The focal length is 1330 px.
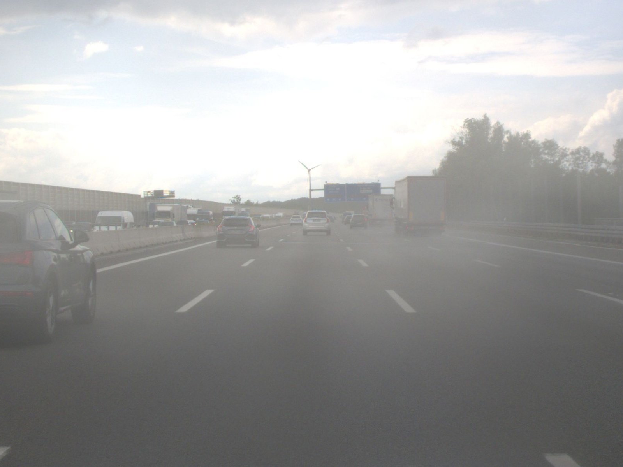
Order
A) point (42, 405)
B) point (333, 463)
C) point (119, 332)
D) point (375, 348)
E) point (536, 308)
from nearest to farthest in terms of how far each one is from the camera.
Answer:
point (333, 463), point (42, 405), point (375, 348), point (119, 332), point (536, 308)

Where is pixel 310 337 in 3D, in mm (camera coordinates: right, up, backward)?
(-14, -1262, -16219)

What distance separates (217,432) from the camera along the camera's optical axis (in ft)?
30.4

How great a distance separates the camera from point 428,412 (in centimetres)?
1014

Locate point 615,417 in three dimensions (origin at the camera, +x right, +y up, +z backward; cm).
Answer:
(227, -136, -993)

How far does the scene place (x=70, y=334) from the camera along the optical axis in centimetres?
1624

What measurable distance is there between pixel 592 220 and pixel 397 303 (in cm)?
5912

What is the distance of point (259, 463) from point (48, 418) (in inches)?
93.7

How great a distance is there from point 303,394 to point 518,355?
3710mm

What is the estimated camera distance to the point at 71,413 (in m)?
10.1

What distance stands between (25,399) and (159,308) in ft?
32.4

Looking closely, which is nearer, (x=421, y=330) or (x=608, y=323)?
(x=421, y=330)

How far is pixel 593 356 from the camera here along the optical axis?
14034 mm

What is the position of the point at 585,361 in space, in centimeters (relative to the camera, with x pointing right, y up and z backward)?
(280, -130, -1360)

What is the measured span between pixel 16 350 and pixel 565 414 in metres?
5.82

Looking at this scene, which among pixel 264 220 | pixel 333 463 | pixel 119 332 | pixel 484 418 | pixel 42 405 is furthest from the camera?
pixel 264 220

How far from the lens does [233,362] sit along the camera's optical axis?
13482 millimetres

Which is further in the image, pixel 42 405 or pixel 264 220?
pixel 264 220

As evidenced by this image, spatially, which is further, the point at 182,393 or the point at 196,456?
the point at 182,393

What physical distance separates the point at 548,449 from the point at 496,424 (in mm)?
1006

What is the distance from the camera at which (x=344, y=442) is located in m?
8.87

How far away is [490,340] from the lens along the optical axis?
15.9m

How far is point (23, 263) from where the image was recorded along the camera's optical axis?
1279 centimetres
